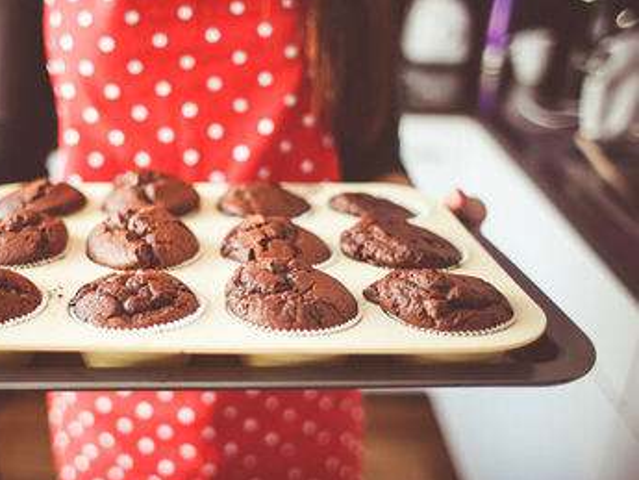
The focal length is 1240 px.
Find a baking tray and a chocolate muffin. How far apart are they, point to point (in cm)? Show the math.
Baking tray: at (69, 369), depth ≈ 65.7 cm
Chocolate muffin: at (439, 301), depth ≈ 69.9 cm
Gap in the image plane ≈ 20.7 cm
Depth gap = 69.9 − 65.7 = 4.2 cm
Distance = √(gap in the image plane² + depth gap²) = √(20.7² + 4.2²) = 21.1 cm
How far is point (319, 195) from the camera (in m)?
0.87
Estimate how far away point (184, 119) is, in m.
0.88
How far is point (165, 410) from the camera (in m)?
0.84
